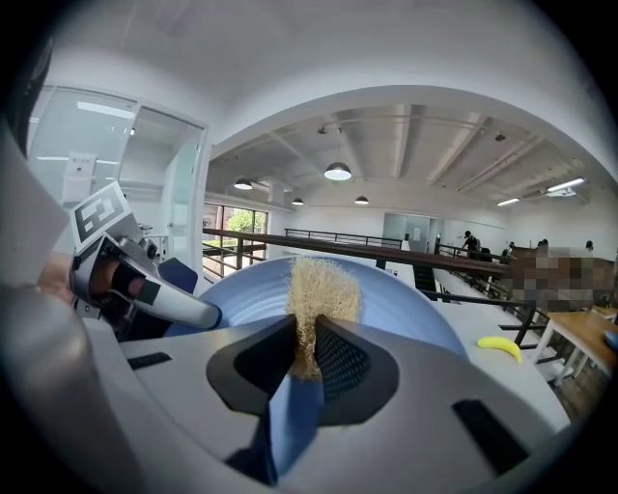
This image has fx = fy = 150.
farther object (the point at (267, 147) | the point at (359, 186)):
The point at (359, 186)
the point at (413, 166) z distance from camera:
4.29 metres
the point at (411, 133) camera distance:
2.79 metres
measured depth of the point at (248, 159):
4.68 metres
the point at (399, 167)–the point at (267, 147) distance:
4.57 metres
